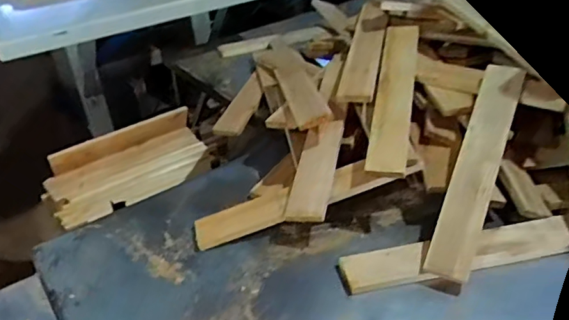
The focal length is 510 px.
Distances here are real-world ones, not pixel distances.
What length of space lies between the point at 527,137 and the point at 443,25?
0.374 metres

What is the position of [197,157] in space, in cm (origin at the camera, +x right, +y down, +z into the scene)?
(-31.9, -1.1, 188.1)

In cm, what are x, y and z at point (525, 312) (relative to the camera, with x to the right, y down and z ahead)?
(44.0, 27.8, 93.0)

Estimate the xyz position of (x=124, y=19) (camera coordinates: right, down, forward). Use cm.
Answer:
(-57.0, -50.1, 182.3)

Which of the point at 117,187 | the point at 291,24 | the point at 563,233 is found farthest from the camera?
the point at 291,24

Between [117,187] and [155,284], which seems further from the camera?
[117,187]

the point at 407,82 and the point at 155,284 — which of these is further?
the point at 407,82

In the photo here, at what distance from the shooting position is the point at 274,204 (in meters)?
1.138

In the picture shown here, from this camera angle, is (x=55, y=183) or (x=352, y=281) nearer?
(x=352, y=281)

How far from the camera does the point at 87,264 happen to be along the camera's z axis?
109.0 cm

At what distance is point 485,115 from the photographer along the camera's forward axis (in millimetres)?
1158

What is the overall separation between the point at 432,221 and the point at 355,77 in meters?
0.420

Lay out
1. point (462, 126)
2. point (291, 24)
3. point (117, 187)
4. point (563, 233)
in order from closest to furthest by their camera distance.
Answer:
1. point (563, 233)
2. point (462, 126)
3. point (117, 187)
4. point (291, 24)

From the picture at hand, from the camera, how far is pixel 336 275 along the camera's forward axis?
3.371ft

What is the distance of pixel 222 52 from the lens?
207.8 centimetres

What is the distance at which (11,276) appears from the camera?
2385 mm

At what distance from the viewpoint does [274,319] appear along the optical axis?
0.940 metres

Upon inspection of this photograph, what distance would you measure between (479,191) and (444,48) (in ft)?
1.692

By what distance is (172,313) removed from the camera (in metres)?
0.964

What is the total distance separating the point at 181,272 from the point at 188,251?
0.202 ft

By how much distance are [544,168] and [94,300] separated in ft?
3.463

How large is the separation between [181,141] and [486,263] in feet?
3.898

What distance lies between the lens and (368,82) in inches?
53.89
